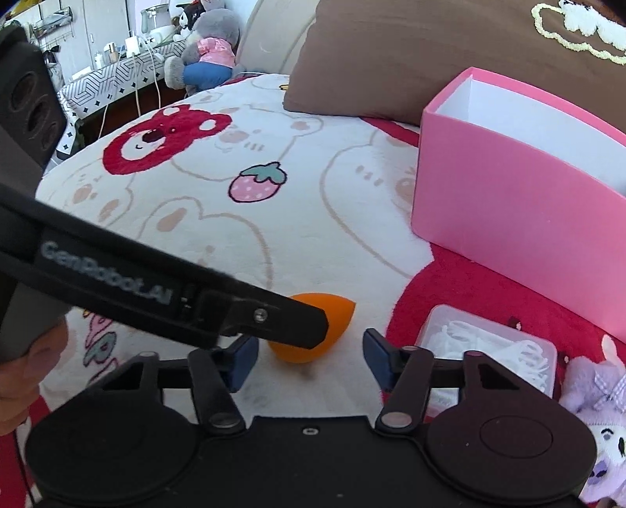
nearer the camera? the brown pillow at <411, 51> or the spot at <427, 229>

The spot at <427, 229>.

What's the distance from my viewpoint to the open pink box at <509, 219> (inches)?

6.3 in.

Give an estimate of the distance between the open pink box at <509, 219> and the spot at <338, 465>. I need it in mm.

186 mm.

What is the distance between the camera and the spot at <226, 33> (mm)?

720 mm.

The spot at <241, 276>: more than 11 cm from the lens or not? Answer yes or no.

Yes.

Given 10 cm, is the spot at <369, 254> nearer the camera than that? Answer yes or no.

No.

